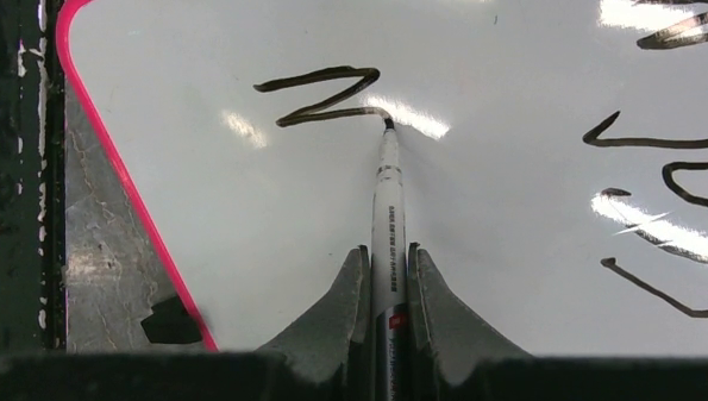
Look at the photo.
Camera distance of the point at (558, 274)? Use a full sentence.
Along the camera's viewing axis, the point at (558, 274) is 7.3 in out.

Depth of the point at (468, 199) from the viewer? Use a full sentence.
Relative to the camera, the point at (468, 199) sits at a depth of 7.4 in.

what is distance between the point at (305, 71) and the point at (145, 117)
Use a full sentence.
The point at (305, 71) and the point at (145, 117) sit about 3.0 in from each other.

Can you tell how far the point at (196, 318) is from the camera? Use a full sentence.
Measured from the camera, the point at (196, 318) is 9.9 in away.

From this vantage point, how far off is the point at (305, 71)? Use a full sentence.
The point at (305, 71) has a depth from the camera of 7.5 in.

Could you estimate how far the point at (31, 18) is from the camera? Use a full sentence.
Along the camera's viewing axis, the point at (31, 18) is 9.5 in out.

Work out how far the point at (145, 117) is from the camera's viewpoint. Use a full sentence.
From the lens, the point at (145, 117) is about 8.7 in away.

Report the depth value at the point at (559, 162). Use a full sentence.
In this image, the depth of the point at (559, 162) is roughly 6.8 in.

